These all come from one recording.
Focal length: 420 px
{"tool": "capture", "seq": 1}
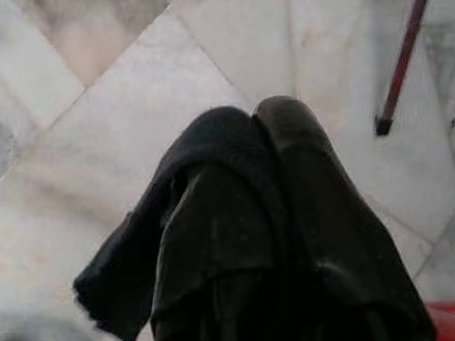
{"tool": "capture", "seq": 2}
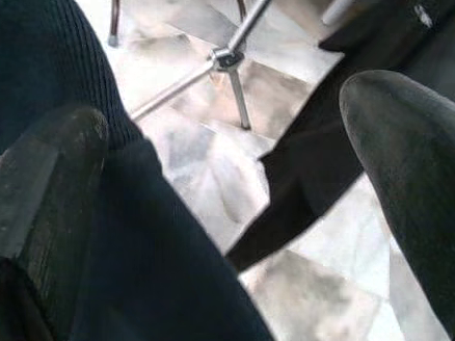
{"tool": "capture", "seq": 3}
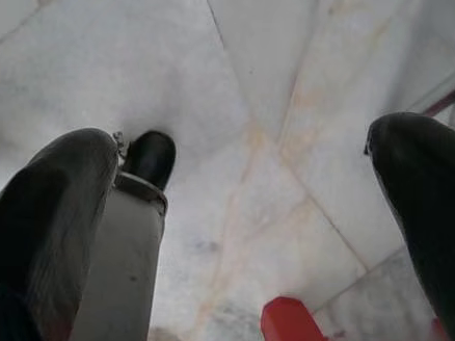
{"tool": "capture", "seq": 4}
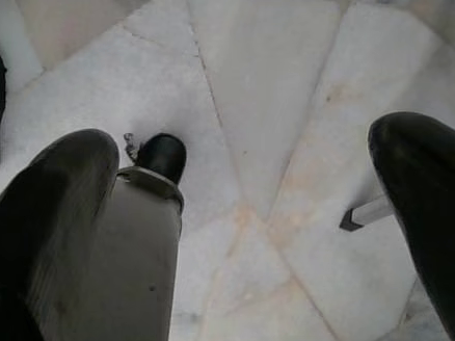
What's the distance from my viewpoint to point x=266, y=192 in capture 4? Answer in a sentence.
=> The range from the camera to point x=266, y=192 in capture 4 is 65.7 cm.
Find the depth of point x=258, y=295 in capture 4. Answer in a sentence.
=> The distance from the camera to point x=258, y=295 in capture 4 is 69.6 cm.
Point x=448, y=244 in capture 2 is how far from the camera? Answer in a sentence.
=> The depth of point x=448, y=244 in capture 2 is 7.2 cm.
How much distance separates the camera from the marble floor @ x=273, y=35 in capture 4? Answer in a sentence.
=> Seen from the camera, the marble floor @ x=273, y=35 in capture 4 lies at a depth of 60.4 cm.
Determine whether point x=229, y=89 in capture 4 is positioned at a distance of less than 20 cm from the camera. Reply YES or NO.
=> NO
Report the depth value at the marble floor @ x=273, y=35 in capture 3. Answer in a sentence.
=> The depth of the marble floor @ x=273, y=35 in capture 3 is 61.6 cm.
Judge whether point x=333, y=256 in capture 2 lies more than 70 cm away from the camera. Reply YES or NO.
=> YES
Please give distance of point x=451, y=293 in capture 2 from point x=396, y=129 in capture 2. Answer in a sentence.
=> The Euclidean distance from point x=451, y=293 in capture 2 to point x=396, y=129 in capture 2 measures 3.0 cm.
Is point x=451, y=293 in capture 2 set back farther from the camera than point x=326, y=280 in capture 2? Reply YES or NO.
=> NO
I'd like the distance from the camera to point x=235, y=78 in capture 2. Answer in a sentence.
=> The camera is separated from point x=235, y=78 in capture 2 by 101.9 cm.
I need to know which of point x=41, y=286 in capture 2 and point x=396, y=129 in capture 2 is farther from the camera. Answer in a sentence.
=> Comparing point x=396, y=129 in capture 2 and point x=41, y=286 in capture 2, the more distant object is point x=396, y=129 in capture 2.
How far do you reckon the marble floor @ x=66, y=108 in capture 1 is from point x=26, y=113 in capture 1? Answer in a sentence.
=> The estimated distance from point x=26, y=113 in capture 1 to the marble floor @ x=66, y=108 in capture 1 is 7.5 cm.
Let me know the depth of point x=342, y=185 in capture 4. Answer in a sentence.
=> In camera coordinates, point x=342, y=185 in capture 4 has a depth of 66.6 cm.
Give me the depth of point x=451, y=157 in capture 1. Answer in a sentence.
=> Point x=451, y=157 in capture 1 is at a depth of 75.6 cm.
